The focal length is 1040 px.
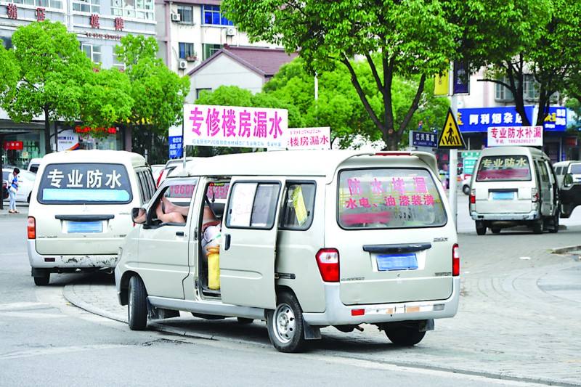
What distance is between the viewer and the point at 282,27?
2244 cm

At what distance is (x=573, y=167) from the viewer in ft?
157

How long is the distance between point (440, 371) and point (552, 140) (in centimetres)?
6375

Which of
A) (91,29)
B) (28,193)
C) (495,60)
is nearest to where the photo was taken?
(495,60)

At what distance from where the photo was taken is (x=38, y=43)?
136 ft

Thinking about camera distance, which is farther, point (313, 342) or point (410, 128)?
point (410, 128)

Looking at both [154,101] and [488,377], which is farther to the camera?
[154,101]

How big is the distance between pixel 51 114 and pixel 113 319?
32696mm

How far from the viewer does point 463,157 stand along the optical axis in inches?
2623

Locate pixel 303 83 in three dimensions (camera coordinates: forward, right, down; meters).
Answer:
(57.94, 0.75, -6.15)

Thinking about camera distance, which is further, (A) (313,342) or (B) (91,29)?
(B) (91,29)

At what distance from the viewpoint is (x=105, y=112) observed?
4250 cm

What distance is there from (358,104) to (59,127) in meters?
15.9

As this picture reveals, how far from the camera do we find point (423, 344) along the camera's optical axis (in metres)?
10.1

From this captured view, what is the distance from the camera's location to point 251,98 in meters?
55.7

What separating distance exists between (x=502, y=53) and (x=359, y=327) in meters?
15.4

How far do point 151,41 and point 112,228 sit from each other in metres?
37.1

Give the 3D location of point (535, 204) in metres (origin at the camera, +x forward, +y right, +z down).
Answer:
(26.33, 6.20, 0.28)

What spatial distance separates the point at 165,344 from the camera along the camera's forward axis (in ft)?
33.2

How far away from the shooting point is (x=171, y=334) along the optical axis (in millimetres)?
10984

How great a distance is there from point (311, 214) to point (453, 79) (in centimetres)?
1480

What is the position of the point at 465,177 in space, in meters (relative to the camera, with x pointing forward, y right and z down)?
(64.19, 10.82, -0.99)

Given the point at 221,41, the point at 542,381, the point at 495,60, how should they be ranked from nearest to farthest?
1. the point at 542,381
2. the point at 495,60
3. the point at 221,41
